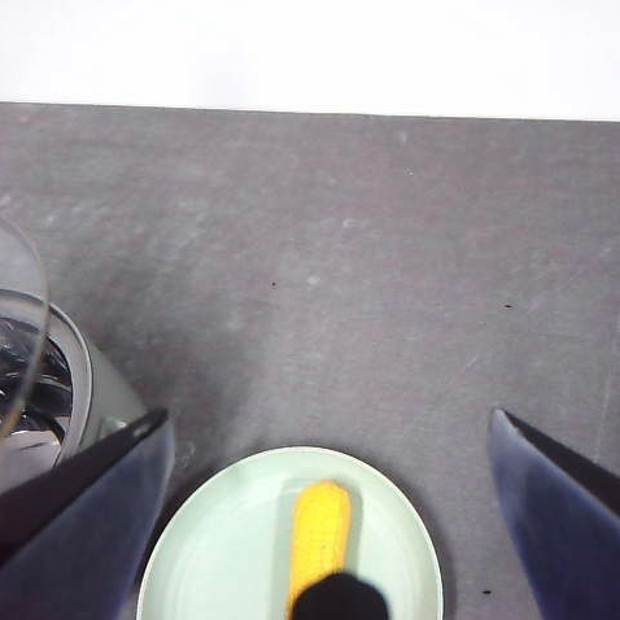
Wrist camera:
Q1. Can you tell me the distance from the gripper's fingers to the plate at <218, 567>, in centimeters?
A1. roughly 32.7 centimeters

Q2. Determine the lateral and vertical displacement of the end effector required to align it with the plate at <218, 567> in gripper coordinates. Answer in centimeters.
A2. left: 7.8 centimeters / down: 24.4 centimeters

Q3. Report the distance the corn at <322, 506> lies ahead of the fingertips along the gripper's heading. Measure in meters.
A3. roughly 0.203 meters

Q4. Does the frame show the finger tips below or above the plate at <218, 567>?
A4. above

